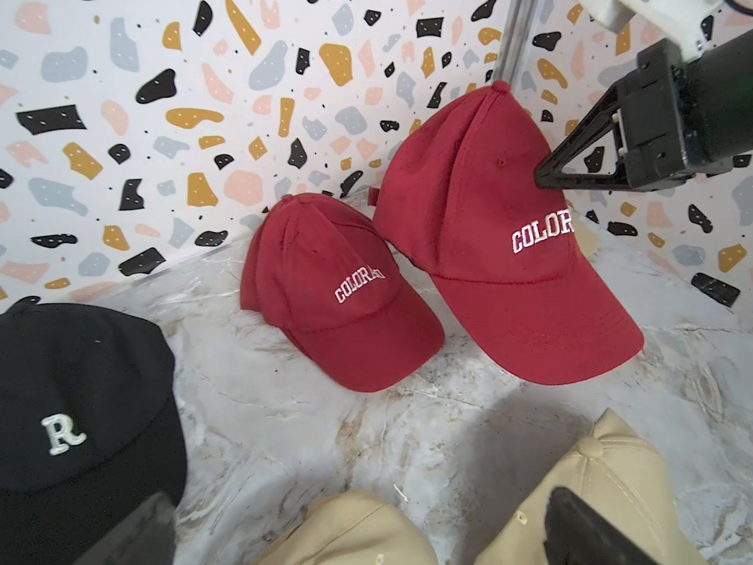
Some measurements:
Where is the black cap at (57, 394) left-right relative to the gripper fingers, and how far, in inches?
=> 10.1 inches left
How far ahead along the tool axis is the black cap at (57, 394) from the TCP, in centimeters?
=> 18.9 centimeters
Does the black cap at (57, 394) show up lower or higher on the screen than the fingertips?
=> higher
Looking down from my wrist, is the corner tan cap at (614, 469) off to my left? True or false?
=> false
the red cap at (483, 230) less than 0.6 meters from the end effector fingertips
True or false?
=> true
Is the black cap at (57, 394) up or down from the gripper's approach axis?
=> down
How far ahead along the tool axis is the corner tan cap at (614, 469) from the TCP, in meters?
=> 0.116 meters
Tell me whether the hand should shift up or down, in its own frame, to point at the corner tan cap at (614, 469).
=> down
